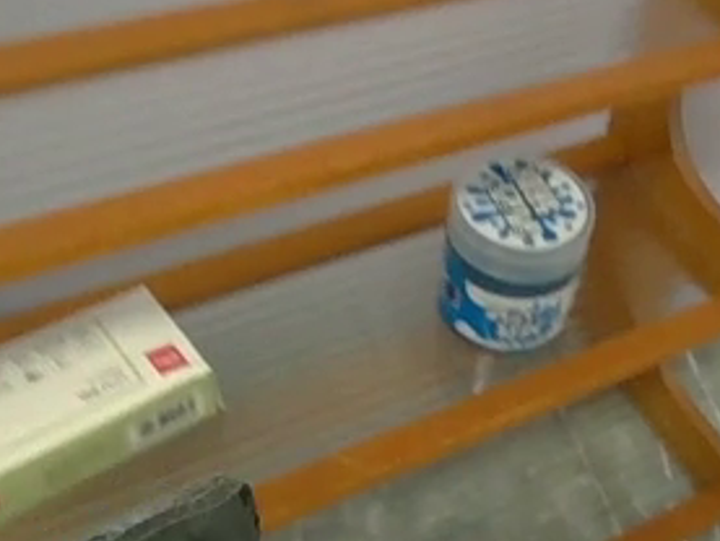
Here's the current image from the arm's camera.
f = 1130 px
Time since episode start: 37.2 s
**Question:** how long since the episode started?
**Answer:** It's been 37.2 s since the episode started.

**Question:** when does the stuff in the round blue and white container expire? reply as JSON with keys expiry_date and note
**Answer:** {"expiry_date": null, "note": "can't tell from the photo, no readable date is visible"}

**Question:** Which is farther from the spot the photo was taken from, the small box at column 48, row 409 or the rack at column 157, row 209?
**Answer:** The small box.

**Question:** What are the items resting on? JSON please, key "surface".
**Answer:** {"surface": "a shelf with a smooth greyish base and orange-brown wooden rails"}

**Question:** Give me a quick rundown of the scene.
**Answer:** A wooden rack with orange-brown rails holds a round blue and white container on the right and a pale box with a small red square on the left. A dark object, possibly part of the gripper, pokes in at the bottom edge. The image is a bit blurry.

